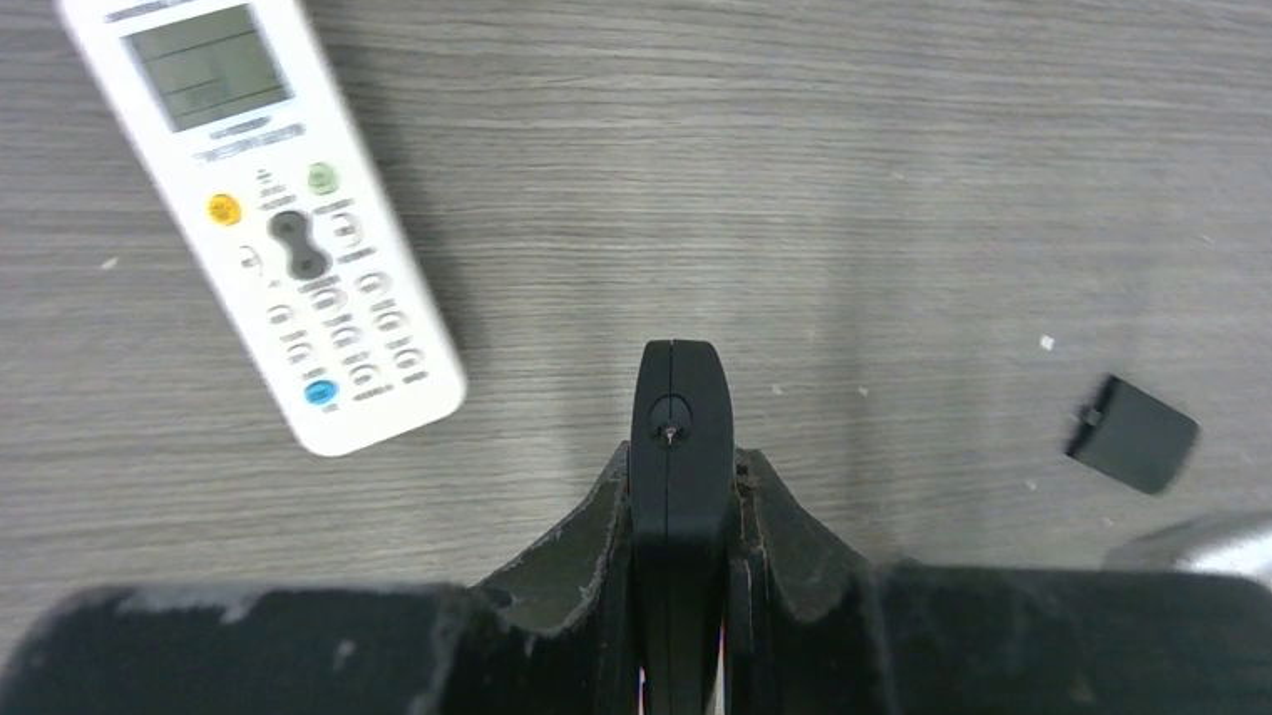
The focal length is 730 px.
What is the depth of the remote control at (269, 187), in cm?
18.2
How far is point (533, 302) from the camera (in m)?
0.232
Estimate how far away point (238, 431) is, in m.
0.220
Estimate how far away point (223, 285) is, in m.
0.188
